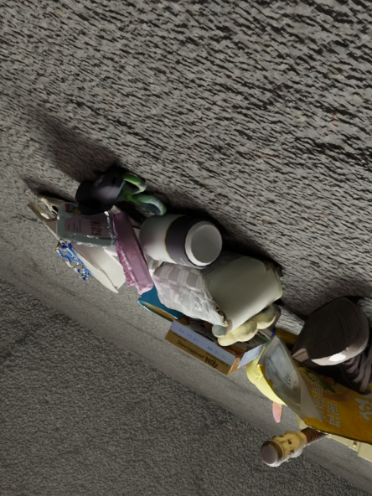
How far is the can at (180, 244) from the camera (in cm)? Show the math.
Edges: (138, 232), (222, 247)
Physical size parallel to the image plane ≈ 11.0 cm
Size in pixels = √((222 − 138)² + (247 − 232)²) = 85 px
Focal length ≈ 770 px
Distance from the camera = focal length × physical size ÷ size in pixels = 770 × 11.0 ÷ 85 = 99.6 cm
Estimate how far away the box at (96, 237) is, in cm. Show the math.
Edges: (59, 214), (154, 283)
Physical size parallel to the image plane ≈ 16.1 cm
Size in pixels = √((154 − 59)² + (283 − 214)²) = 117 px
Distance from the camera = focal length × physical size ÷ size in pixels = 770 × 16.1 ÷ 117 = 106.0 cm
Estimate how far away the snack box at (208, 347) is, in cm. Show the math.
Edges: (165, 335), (259, 356)
Physical size parallel to the image plane ≈ 14.1 cm
Size in pixels = √((259 − 165)² + (356 − 335)²) = 96 px
Distance from the camera = focal length × physical size ÷ size in pixels = 770 × 14.1 ÷ 96 = 113.1 cm
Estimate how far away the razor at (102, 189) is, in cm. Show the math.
Edges: (76, 202), (124, 182)
Physical size parallel to the image plane ≈ 6.7 cm
Size in pixels = √((124 − 76)² + (202 − 182)²) = 52 px
Distance from the camera = focal length × physical size ÷ size in pixels = 770 × 6.7 ÷ 52 = 99.2 cm
